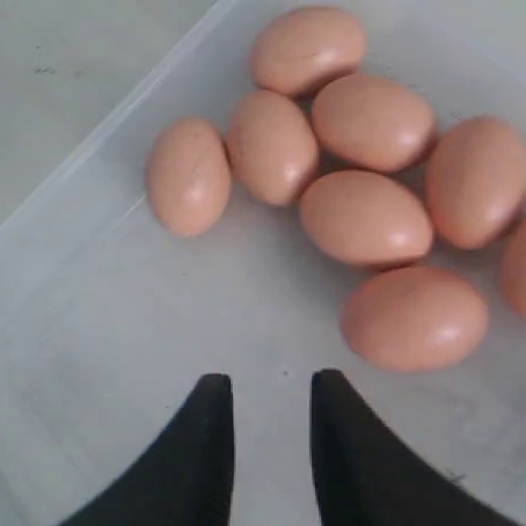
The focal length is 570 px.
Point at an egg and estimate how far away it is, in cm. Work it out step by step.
Location: (364, 213)
Opposite edges: (300, 217), (429, 217)
Span in the image = 429 - 300 = 129 px
Physical span: about 5.4 cm
Distance from the camera = focal length * physical span / span in the image = 570 * 5.4 / 129 = 23.9 cm
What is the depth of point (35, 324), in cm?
31.6
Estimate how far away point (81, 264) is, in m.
0.317
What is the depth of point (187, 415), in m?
0.097
